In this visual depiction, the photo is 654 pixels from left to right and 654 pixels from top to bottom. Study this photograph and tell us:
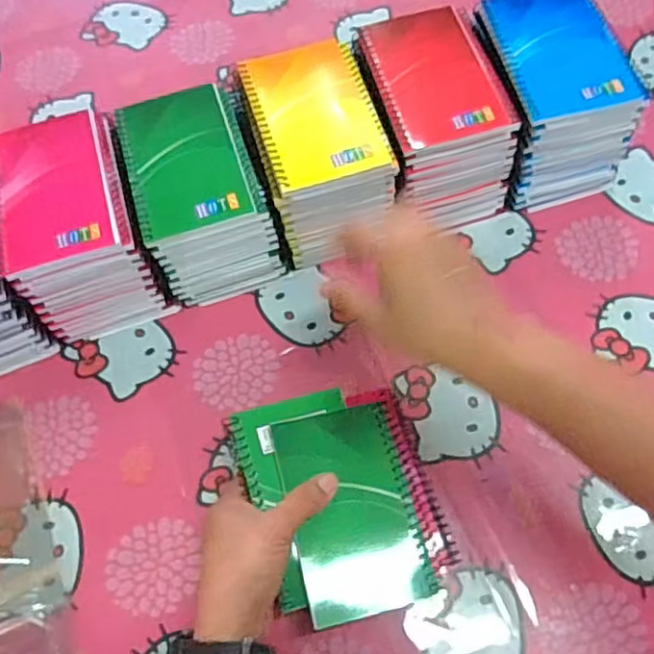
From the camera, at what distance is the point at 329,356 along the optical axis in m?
0.524

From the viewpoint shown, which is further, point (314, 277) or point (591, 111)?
point (314, 277)

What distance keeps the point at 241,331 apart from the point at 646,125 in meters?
0.421

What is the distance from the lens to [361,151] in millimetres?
465

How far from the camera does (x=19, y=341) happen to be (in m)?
0.510

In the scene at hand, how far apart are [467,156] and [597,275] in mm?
154

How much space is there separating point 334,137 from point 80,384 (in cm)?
27.6

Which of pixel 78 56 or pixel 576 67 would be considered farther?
pixel 78 56

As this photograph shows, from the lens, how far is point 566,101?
18.82 inches

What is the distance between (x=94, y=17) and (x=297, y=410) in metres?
0.514

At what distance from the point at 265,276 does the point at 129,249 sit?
0.118 metres

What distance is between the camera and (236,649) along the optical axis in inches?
14.20

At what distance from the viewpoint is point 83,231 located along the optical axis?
1.515 ft

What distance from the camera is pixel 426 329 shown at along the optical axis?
0.352 m

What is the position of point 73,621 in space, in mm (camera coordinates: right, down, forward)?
(-172, 200, 446)

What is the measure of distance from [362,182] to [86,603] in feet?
1.148

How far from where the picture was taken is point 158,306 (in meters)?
0.533

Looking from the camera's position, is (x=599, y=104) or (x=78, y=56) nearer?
(x=599, y=104)

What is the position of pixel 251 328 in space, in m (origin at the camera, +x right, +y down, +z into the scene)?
(-0.062, 0.001, 0.539)

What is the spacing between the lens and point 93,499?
483mm

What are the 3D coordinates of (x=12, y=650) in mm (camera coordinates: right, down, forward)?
(-209, 215, 437)

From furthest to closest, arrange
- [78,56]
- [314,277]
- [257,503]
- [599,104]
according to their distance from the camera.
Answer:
[78,56], [314,277], [599,104], [257,503]

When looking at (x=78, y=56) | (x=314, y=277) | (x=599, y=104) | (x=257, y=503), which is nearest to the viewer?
(x=257, y=503)
